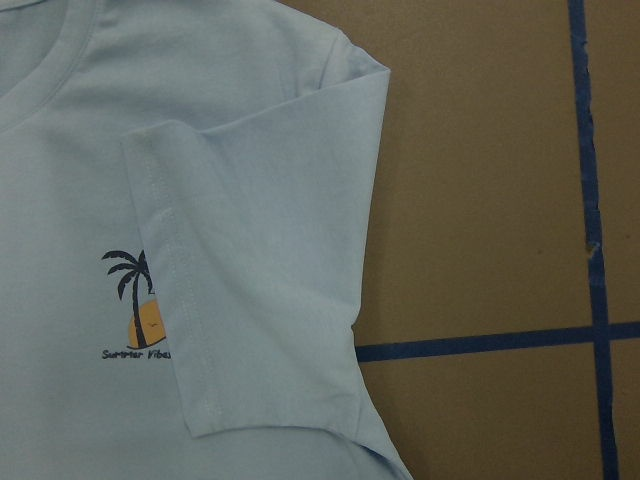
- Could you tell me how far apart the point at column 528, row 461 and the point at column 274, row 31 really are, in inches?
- Best guess: 11.7 inches.
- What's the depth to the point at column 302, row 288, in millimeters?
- The point at column 302, row 288 sits about 269 millimeters away.
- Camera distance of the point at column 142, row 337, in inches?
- Approximately 10.6 inches.
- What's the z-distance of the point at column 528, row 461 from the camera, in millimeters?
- It's roughly 275 millimeters from the lens.
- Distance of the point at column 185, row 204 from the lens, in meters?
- That's 0.270 meters.
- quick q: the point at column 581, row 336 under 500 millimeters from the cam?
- Yes
